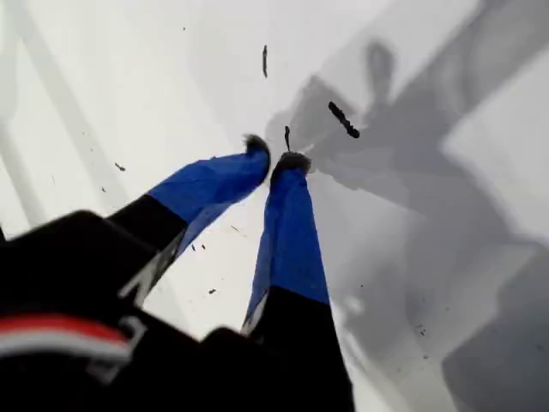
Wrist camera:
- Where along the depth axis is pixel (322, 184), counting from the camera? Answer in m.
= 0.169
